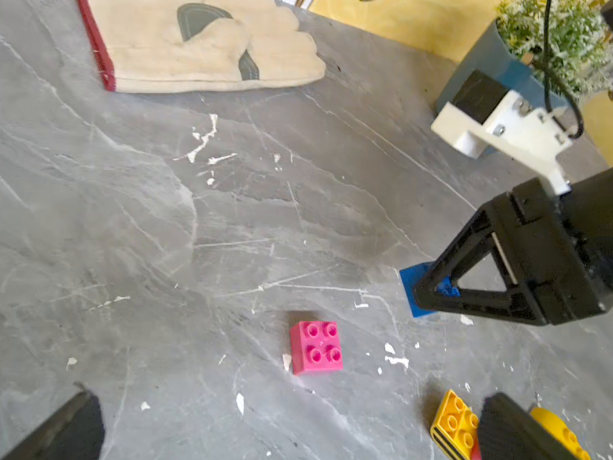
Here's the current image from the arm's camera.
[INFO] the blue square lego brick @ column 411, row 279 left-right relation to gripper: right
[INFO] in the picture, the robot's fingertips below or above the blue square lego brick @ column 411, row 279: below
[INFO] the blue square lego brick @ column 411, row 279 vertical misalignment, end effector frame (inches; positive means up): -2.9
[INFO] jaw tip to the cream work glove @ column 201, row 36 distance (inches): 14.5
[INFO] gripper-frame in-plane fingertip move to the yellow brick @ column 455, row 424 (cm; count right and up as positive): 12.6, -18.3
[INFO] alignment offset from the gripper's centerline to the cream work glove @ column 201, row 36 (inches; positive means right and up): -3.3, 1.7
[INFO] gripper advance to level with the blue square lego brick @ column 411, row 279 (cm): 14.3
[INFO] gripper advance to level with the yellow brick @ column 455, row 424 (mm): 122
